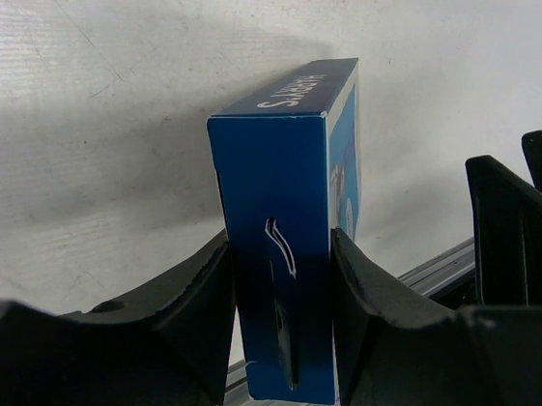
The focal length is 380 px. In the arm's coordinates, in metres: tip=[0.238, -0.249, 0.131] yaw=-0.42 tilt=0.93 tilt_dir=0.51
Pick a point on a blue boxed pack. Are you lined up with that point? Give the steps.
Blue boxed pack: pixel (285, 151)
Going straight down, the gripper lands at: (177, 188)
Error right in the picture ≈ -0.022 m (measured parallel to the ground, though from here the point appears right of the landing spot)
Error up in the picture ≈ 0.035 m
Picture right, in the arm's axes = (cos(yaw), sin(yaw)) = (cos(-0.42), sin(-0.42)) = (0.913, -0.408)
Picture up, in the arm's axes = (-sin(yaw), cos(yaw)) = (0.408, 0.913)
Move = error right · picture right + error up · picture up = -0.022 · (0.913, -0.408) + 0.035 · (0.408, 0.913) = (-0.006, 0.041) m
Goal = tip + move = (0.238, -0.249) + (-0.006, 0.041) = (0.232, -0.208) m
Length of the move = √((-0.006)² + 0.041²) = 0.041 m
Lined up (within 0.02 m)? 0.041 ≥ 0.02, so no
